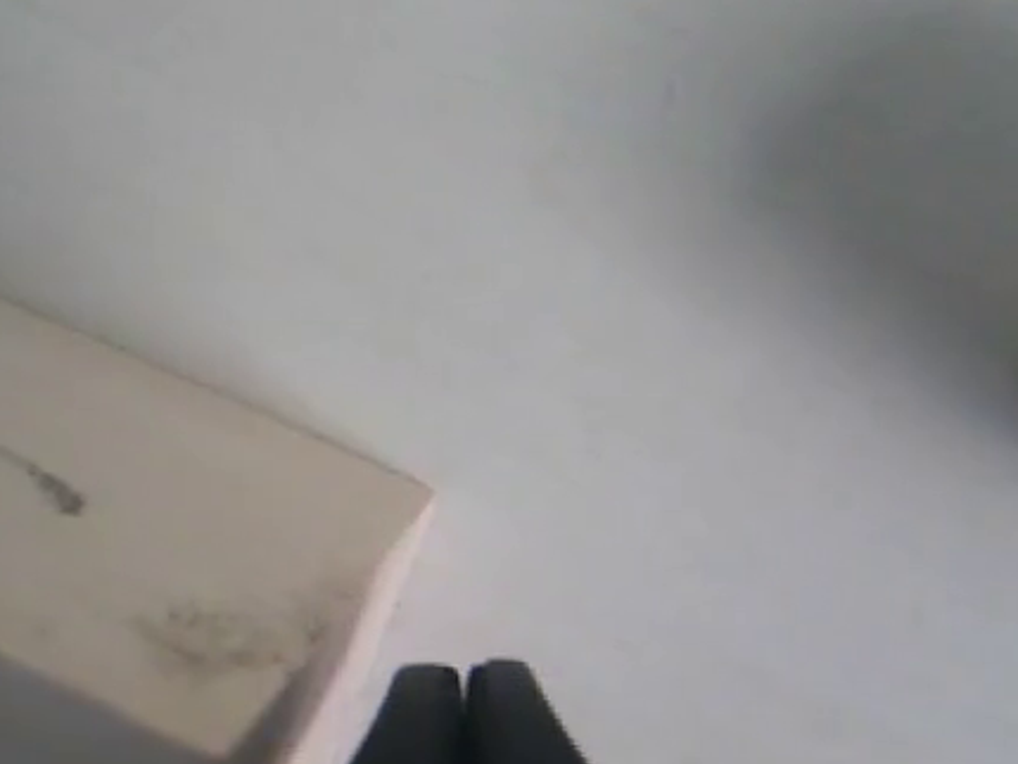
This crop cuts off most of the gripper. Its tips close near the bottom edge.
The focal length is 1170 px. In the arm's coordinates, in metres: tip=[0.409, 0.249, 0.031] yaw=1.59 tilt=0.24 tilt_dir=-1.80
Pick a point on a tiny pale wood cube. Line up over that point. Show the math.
Tiny pale wood cube: pixel (22, 580)
Spot straight below the gripper: (539, 560)
Gap right in the image ≈ -0.040 m
Gap up in the image ≈ 0.022 m
Image right, in the arm's axes = (cos(yaw), sin(yaw)) = (cos(1.59), sin(1.59)) = (-0.019, 1.000)
Image up, in the arm's axes = (-sin(yaw), cos(yaw)) = (-1.000, -0.019)
Move = gap right * image right + gap up * image up = -0.040 * (-0.019, 1.000) + 0.022 * (-1.000, -0.019) = (-0.021, -0.040) m
New position = tip + move = (0.409, 0.249) + (-0.021, -0.040) = (0.388, 0.209) m
Length of the move = sqrt((-0.021)^2 + (-0.040)^2) = 0.045 m
Lined up before moving (within 0.02 m)? 0.045 >= 0.02, so no
